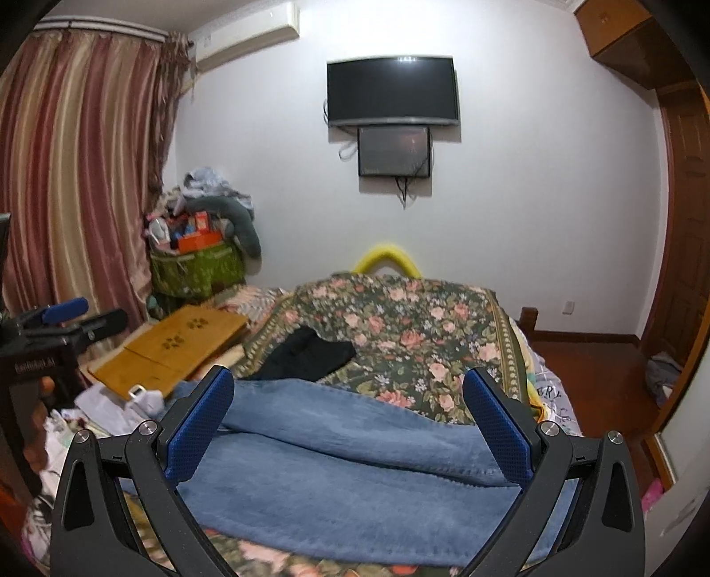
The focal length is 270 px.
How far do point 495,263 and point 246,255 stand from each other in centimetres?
164.5

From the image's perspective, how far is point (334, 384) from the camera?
493 millimetres

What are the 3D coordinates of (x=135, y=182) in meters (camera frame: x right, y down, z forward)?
(-1.480, -0.787, 1.375)

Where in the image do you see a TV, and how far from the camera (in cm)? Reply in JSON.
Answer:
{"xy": [393, 91], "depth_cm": 118.5}

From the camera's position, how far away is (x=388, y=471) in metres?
0.310

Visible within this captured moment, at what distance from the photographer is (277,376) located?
60.8cm

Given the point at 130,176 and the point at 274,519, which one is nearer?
the point at 274,519

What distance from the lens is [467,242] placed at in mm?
1461

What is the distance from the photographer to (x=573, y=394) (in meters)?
1.004

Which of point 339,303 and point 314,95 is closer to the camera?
point 339,303

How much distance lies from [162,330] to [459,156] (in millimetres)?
1632

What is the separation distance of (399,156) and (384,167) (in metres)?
0.103

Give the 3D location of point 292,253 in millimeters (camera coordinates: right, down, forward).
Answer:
(-357, -274, 1779)

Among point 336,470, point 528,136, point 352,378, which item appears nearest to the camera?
point 336,470

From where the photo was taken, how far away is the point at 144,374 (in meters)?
0.595

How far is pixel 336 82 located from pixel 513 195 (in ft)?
3.947

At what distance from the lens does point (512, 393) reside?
0.471 metres

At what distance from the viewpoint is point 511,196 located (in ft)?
4.218
